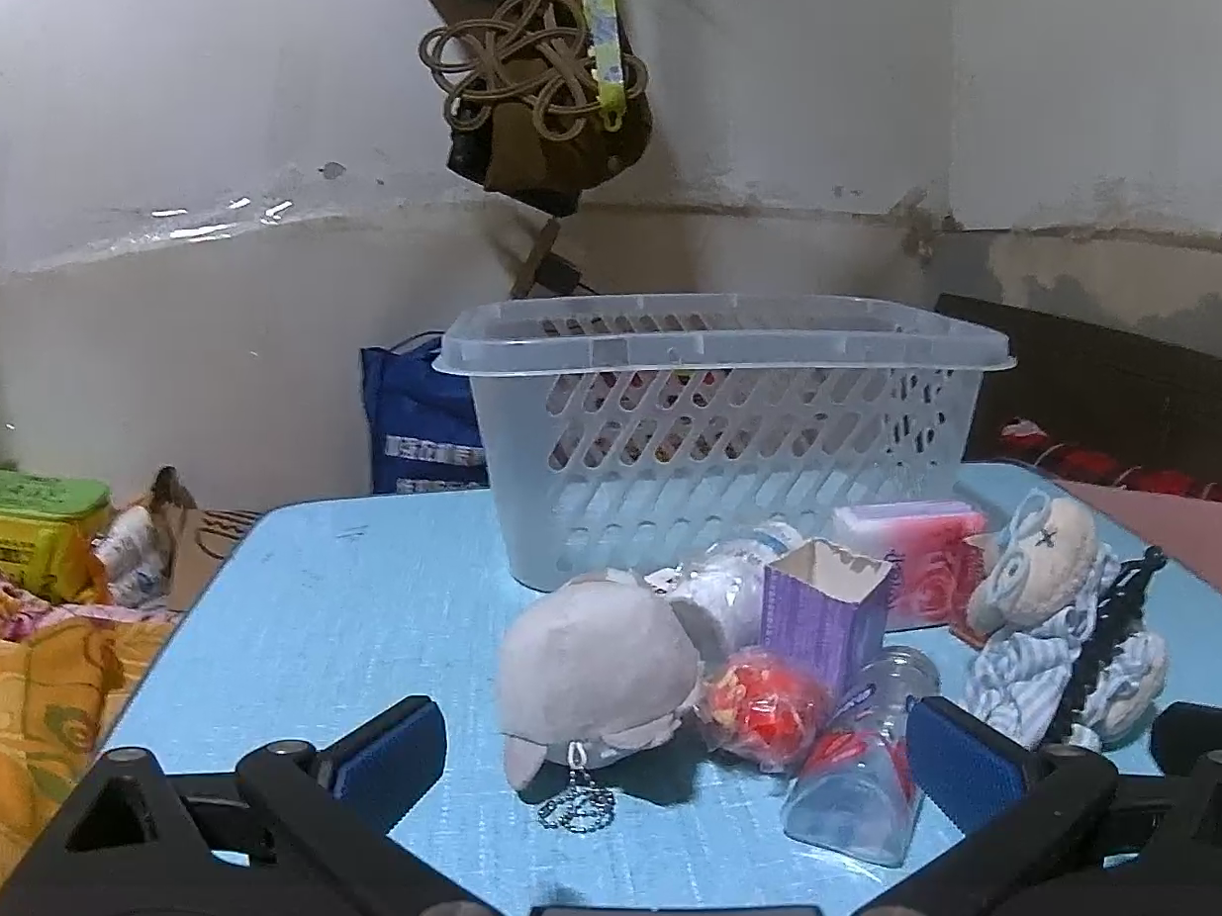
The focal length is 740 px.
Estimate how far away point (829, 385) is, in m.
0.323
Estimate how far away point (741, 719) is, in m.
0.236
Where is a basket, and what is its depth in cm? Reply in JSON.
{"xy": [648, 429], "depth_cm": 32.2}
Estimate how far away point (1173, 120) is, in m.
0.868
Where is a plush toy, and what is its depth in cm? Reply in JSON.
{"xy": [599, 671], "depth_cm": 22.8}
